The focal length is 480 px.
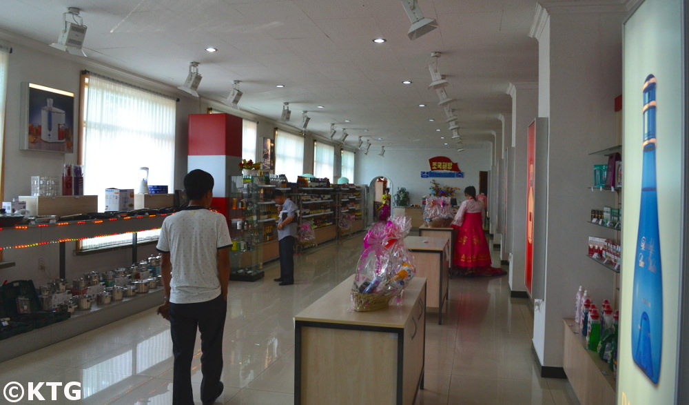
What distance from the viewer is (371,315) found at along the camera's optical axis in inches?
110

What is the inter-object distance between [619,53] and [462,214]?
5.27 metres

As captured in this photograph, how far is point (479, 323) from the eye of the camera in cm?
613

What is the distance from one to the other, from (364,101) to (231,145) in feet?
9.81

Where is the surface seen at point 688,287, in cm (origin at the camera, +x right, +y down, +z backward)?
(104, 26, -146)

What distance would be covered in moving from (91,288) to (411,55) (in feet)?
16.5

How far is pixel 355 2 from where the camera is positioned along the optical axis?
4.59 m

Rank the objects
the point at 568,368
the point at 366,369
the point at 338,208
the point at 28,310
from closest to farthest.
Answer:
the point at 366,369, the point at 568,368, the point at 28,310, the point at 338,208

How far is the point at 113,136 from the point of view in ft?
24.8

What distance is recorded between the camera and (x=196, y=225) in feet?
10.7

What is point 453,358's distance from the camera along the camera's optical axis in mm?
4809

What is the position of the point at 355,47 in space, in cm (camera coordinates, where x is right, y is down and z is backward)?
(15, -198, -616)

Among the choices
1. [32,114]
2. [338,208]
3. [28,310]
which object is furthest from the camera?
[338,208]

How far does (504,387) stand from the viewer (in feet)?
13.5

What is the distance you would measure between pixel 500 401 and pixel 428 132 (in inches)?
490

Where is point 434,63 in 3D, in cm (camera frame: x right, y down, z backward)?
(124, -192, -667)

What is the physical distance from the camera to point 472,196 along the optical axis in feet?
30.1

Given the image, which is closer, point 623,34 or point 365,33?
point 623,34

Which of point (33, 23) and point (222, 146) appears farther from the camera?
point (222, 146)

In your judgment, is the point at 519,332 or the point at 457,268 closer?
the point at 519,332

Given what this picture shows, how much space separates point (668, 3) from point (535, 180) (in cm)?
287

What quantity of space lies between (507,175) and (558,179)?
13.4 ft

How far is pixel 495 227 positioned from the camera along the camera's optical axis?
13219mm
